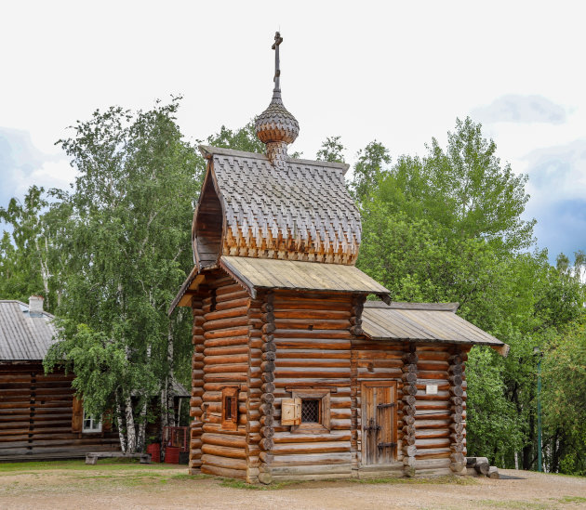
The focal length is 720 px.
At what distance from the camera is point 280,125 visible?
18.6m

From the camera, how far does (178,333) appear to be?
27.4 meters

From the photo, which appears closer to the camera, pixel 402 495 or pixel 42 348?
pixel 402 495

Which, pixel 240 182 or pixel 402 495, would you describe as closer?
pixel 402 495

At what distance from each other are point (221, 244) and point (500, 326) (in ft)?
60.1

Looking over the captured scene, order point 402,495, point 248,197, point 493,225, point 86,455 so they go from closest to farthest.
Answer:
point 402,495, point 248,197, point 86,455, point 493,225

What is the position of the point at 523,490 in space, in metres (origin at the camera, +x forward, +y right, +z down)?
(16.75, 5.35, 5.49)

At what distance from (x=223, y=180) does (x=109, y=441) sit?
1416cm

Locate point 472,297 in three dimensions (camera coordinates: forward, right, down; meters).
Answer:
(30.75, 7.68, 1.82)

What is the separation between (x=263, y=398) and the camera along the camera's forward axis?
15.6 metres

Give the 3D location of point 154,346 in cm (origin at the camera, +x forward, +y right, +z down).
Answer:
(2583, -495, 327)

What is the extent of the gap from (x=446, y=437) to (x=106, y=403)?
13.0 metres

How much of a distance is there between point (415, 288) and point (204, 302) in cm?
1274

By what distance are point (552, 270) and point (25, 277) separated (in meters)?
31.7

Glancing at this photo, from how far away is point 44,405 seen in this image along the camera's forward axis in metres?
26.5

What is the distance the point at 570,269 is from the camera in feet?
182

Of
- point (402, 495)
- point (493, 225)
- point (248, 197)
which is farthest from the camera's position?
point (493, 225)

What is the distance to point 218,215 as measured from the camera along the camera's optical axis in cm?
1906

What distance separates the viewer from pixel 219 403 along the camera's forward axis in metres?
17.4

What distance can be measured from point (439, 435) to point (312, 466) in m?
3.90

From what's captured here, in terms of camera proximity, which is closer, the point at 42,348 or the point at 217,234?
the point at 217,234

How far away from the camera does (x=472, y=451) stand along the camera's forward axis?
110 ft

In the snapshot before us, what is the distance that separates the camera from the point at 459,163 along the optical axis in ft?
119
